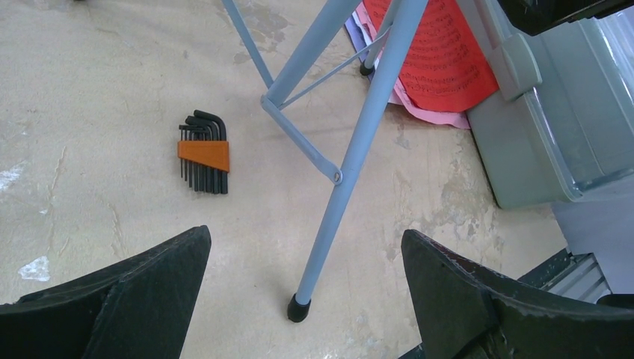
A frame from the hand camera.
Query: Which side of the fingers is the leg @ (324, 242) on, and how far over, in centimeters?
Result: right 1.0
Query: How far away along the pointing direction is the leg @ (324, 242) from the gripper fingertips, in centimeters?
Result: 5.0
